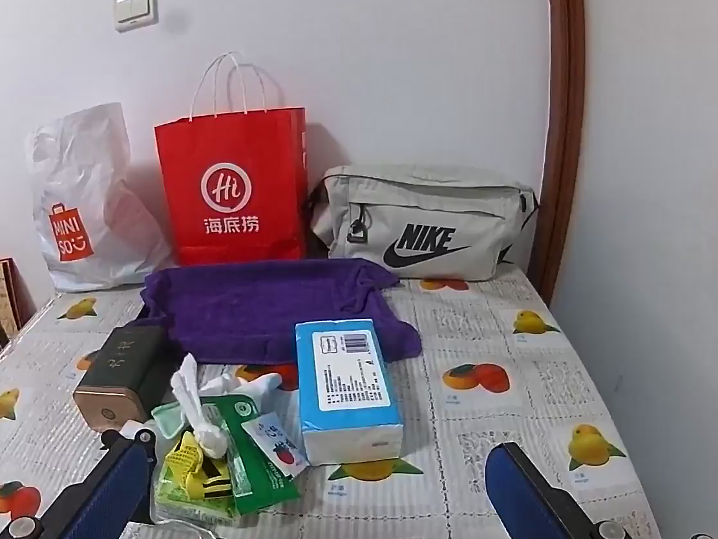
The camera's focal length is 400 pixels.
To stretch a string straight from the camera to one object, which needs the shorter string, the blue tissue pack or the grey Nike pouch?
the blue tissue pack
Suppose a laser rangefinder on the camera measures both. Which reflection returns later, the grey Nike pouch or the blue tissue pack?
the grey Nike pouch
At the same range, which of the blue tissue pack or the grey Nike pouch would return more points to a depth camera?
the grey Nike pouch
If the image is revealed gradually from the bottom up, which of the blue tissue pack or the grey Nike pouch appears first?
the blue tissue pack
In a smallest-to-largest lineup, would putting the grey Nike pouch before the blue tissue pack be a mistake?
yes
